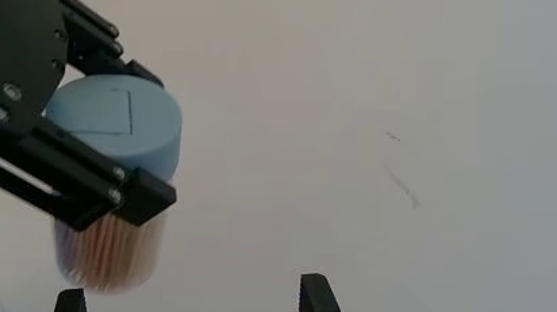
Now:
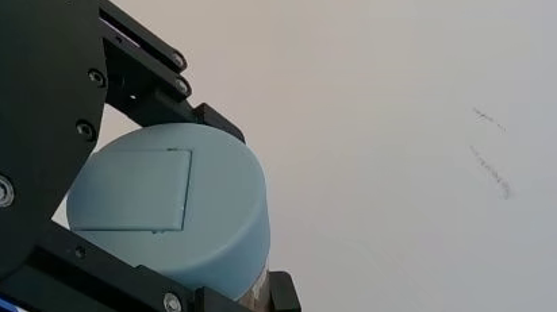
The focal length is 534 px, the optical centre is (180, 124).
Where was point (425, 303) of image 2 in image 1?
[349, 304]
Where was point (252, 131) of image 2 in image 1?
[195, 156]
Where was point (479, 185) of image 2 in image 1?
[391, 198]
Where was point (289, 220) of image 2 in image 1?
[230, 236]
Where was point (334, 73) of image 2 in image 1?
[267, 103]
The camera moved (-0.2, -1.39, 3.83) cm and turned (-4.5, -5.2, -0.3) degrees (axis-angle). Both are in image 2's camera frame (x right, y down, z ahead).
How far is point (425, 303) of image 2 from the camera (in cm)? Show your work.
Match in image 1: (349, 304)
Lens distortion: small
Without the rotation = (349, 304) rotated by (4.5, 5.2, 0.3) degrees = (398, 265)
Shift in y = 265 - 303 = -38 px
Pixels from centre = 265 - 124 = 141 px
Depth = (focal length * move down - pixels from centre * move ahead) / shift = (534 * (-1.39) - 141 * 3.83) / (-38) = (-742.26 - 540.03) / (-38) = -1282.29 / (-38) = 33.7 cm
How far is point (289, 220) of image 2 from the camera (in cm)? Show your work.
Match in image 1: (230, 236)
Lens distortion: small
Without the rotation = (230, 236) rotated by (4.5, 5.2, 0.3) degrees = (278, 194)
Shift in y = 194 - 220 = -26 px
Pixels from centre = 194 - 124 = 70 px
Depth = (focal length * move down - pixels from centre * move ahead) / shift = (534 * (-1.39) - 70 * 3.83) / (-26) = (-742.26 - 268.1) / (-26) = -1010.36 / (-26) = 38.9 cm
